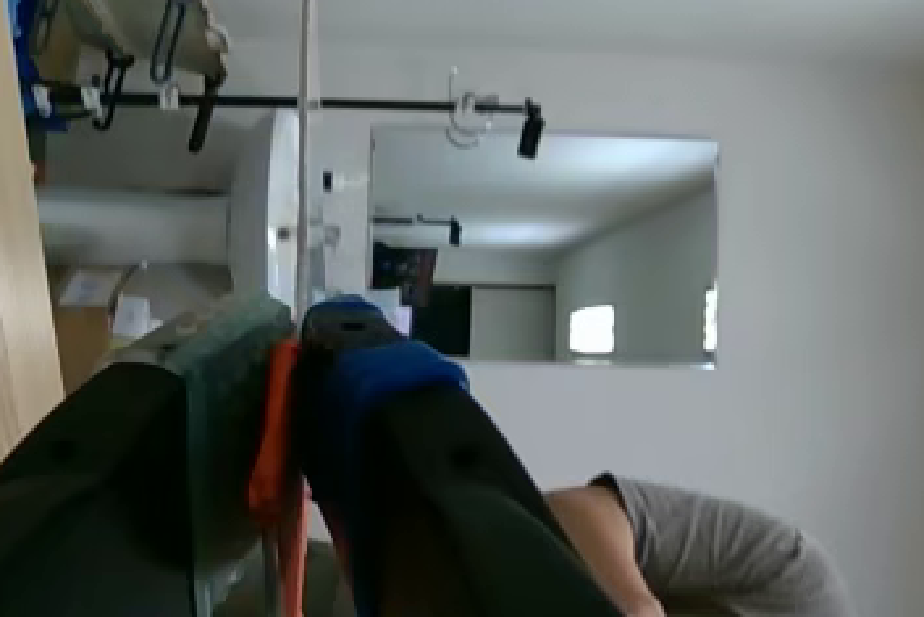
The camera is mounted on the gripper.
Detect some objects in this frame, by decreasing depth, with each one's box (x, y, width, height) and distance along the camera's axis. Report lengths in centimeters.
1. wall mirror: [370, 129, 349, 239]; 271.1 cm
2. cardboard box: [50, 268, 68, 126]; 207.3 cm

